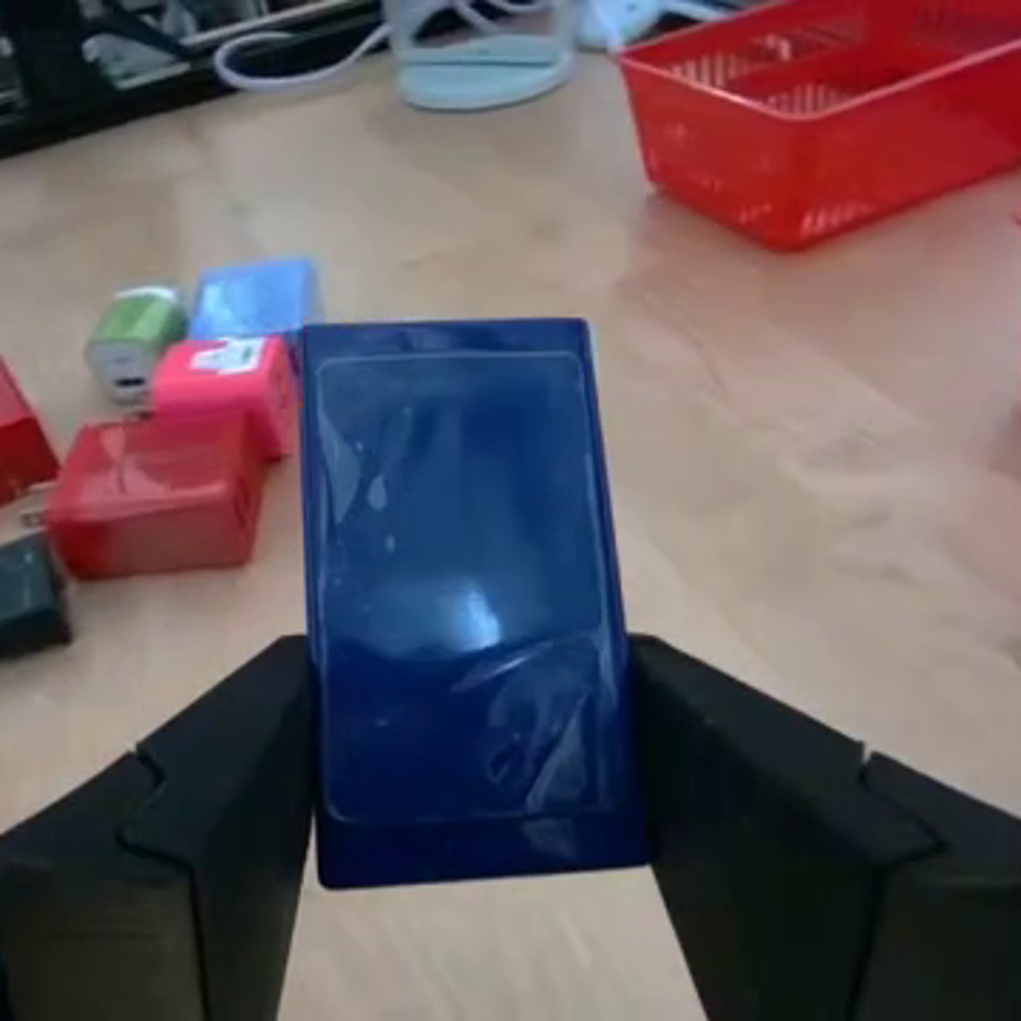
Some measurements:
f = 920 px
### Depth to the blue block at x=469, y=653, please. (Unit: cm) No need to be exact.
9 cm.

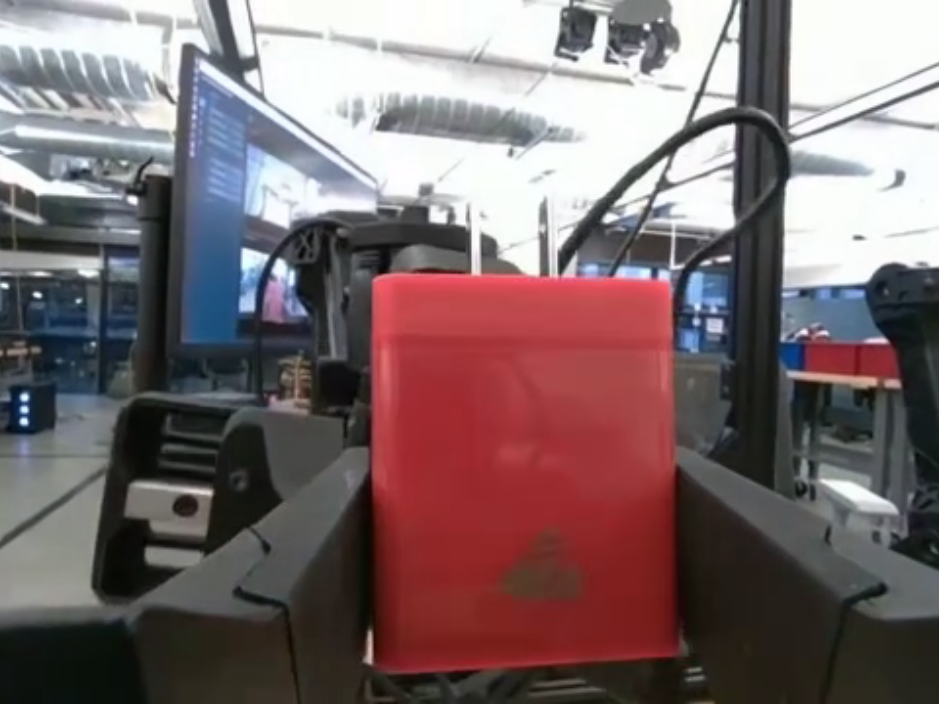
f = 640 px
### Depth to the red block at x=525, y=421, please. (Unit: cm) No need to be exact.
9 cm.

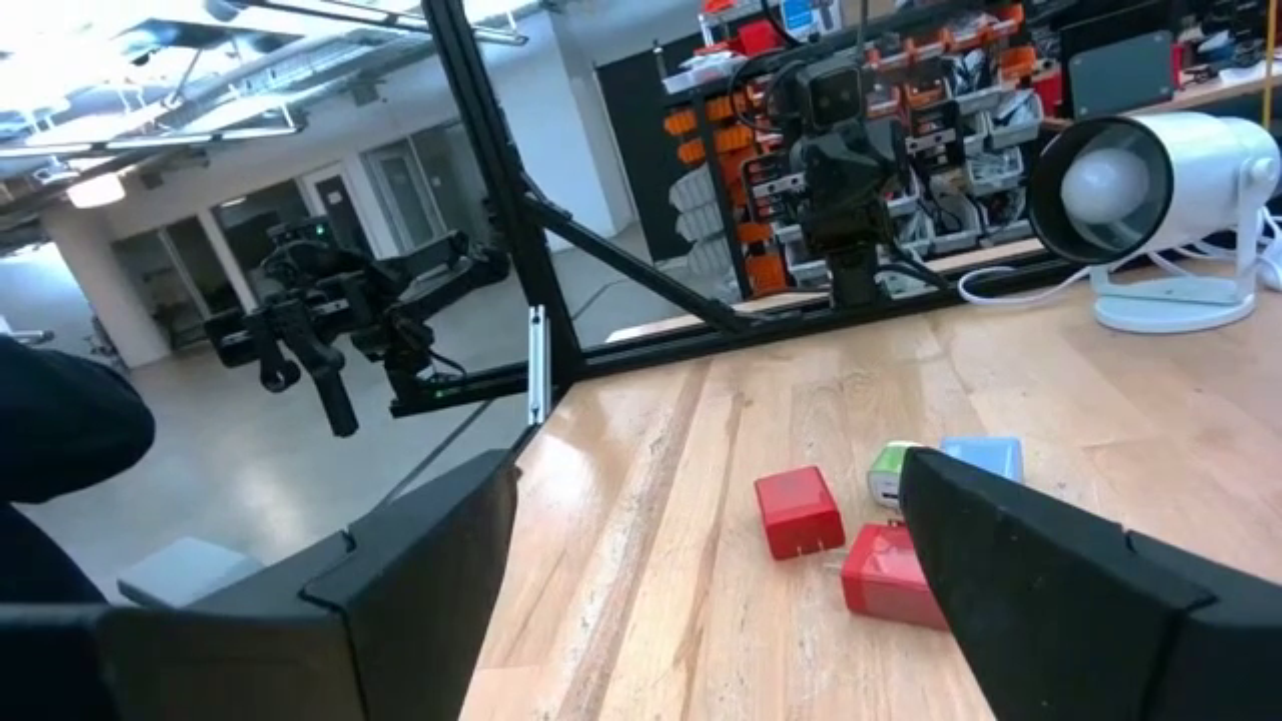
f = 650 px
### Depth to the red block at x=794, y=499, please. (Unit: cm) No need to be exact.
40 cm.

